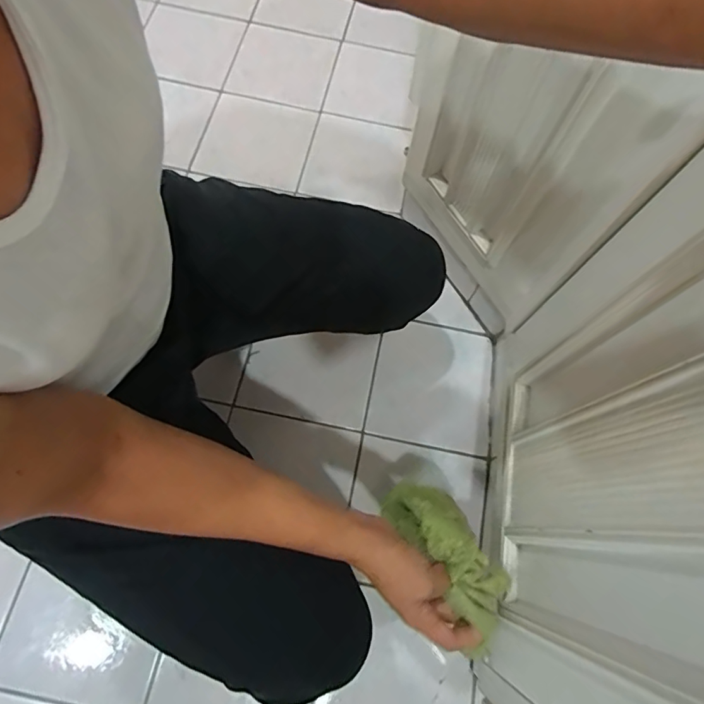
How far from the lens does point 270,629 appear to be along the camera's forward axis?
43.9 cm

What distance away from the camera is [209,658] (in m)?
0.410

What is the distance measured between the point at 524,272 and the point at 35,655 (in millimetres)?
791

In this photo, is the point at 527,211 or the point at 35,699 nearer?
the point at 527,211

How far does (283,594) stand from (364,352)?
38.7 centimetres

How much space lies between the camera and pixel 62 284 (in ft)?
0.716

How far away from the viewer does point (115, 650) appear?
0.613m

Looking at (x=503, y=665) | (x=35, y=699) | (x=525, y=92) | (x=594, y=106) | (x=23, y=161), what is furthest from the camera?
(x=35, y=699)

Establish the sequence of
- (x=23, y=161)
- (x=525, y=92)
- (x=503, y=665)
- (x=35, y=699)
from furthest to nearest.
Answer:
(x=35, y=699) > (x=503, y=665) > (x=525, y=92) > (x=23, y=161)

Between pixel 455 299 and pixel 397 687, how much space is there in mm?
576

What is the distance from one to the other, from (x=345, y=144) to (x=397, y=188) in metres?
0.143

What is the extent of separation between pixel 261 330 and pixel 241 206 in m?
0.141

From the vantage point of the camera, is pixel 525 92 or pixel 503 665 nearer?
pixel 525 92

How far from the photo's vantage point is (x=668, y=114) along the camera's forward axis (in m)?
0.343

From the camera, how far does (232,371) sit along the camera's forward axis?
2.465 ft

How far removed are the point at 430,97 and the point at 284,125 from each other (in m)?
0.441

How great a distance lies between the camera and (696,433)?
26.4cm

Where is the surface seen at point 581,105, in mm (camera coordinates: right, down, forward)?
(196, -210, 404)

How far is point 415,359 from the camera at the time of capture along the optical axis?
764mm

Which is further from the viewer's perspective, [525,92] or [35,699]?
[35,699]

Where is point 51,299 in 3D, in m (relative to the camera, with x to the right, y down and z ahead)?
(-0.135, -0.023, 0.213)

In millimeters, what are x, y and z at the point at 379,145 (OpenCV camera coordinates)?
(54, -404, 923)

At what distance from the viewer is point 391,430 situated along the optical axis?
728 mm
